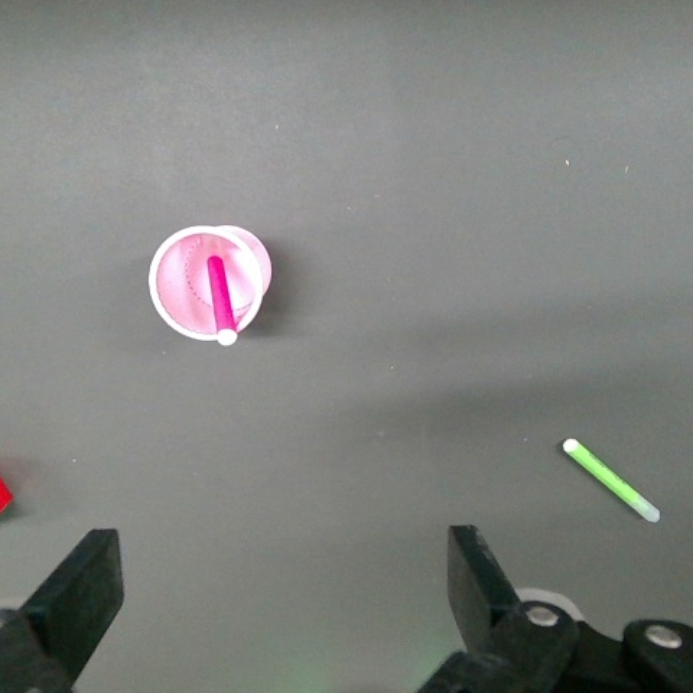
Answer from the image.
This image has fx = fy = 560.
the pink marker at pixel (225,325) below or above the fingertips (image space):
Above
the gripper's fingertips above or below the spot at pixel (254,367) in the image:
Below
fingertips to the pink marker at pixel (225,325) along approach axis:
27.5 cm
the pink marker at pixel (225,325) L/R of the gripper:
Left
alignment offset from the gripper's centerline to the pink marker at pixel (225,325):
Left 6.4 cm and up 5.9 cm
